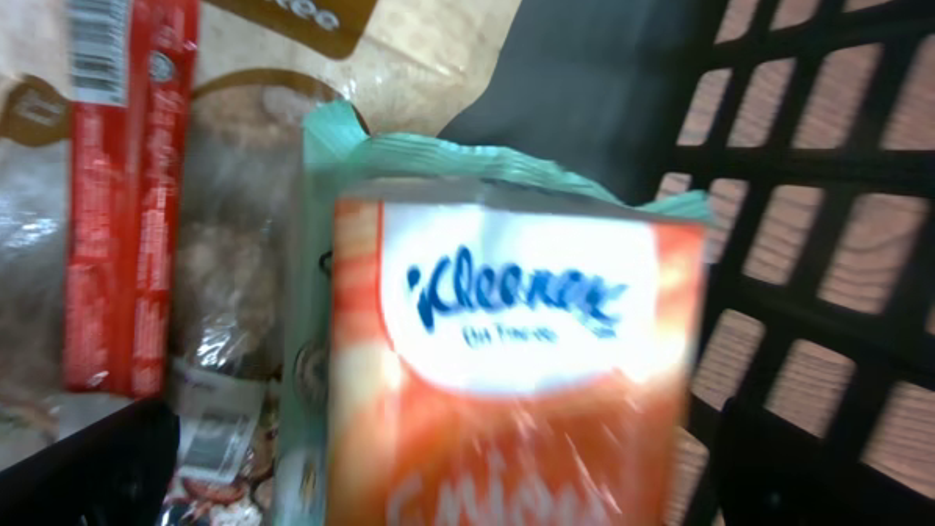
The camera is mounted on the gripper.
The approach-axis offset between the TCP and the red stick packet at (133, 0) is 8.3 cm.
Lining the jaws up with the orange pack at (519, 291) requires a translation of 1.2 cm right and 3.8 cm up.
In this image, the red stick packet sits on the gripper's left.
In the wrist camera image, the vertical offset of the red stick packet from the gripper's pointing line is 7.2 cm up.
